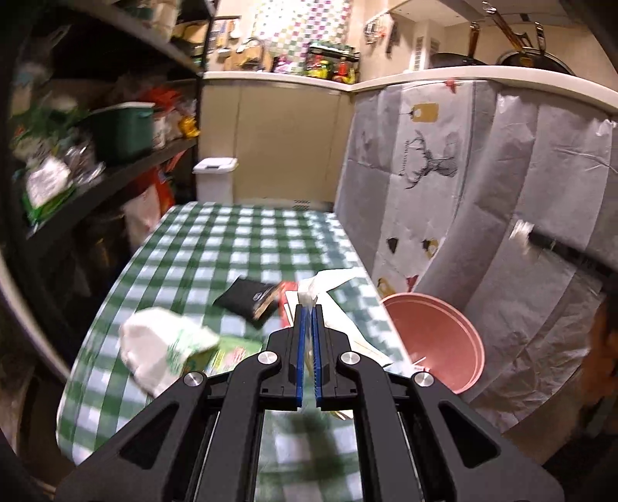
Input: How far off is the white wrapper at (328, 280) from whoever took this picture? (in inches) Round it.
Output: 6 in.
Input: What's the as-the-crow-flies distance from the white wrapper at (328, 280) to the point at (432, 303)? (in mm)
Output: 419 mm.
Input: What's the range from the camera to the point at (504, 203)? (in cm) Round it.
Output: 36 cm.
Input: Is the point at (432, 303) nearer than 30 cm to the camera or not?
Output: No.
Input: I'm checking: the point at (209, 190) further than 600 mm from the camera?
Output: Yes.
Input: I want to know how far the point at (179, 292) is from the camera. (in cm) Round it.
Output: 34 cm.
